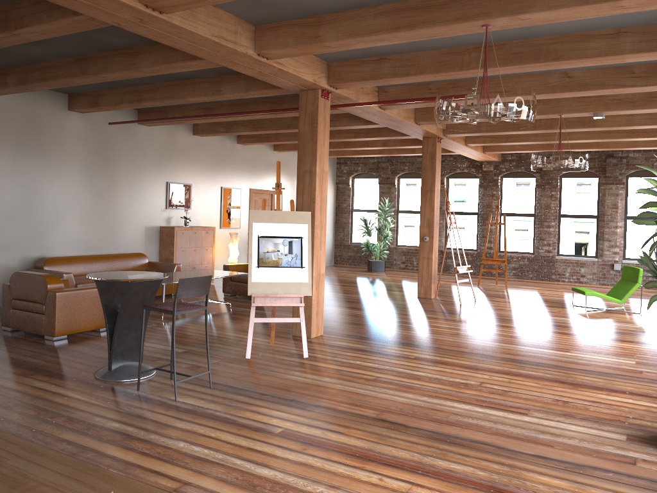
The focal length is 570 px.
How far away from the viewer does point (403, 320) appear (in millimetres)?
8461

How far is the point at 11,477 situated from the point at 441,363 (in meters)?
4.65

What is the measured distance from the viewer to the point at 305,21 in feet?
17.6

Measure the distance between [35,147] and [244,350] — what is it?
5.18 metres

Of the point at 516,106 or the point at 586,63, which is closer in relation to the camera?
the point at 516,106

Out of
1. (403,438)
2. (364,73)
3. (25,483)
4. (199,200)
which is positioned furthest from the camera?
(199,200)

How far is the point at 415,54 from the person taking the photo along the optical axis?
251 inches

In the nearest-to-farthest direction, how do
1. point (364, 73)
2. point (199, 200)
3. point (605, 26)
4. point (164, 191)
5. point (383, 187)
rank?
point (605, 26), point (364, 73), point (164, 191), point (199, 200), point (383, 187)

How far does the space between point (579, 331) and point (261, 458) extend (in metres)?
6.00

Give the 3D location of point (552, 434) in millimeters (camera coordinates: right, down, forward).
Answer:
(1622, 1548, 4112)

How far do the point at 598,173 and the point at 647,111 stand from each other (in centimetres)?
623

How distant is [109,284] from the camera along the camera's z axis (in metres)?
5.33

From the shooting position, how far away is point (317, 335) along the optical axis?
7.14 metres

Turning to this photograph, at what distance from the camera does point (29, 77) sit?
748cm

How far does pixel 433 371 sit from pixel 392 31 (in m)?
3.29

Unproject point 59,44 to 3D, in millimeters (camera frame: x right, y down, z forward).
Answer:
(-3079, -2013, 6518)

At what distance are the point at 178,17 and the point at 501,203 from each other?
39.3 feet

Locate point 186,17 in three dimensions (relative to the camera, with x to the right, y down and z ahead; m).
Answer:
(-1.21, -1.73, 4.83)

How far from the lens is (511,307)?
33.0ft

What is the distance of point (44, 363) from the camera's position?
5.54m

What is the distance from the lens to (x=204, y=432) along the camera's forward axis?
12.9 feet

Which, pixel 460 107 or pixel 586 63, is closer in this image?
pixel 460 107

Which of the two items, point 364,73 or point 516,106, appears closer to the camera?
point 516,106
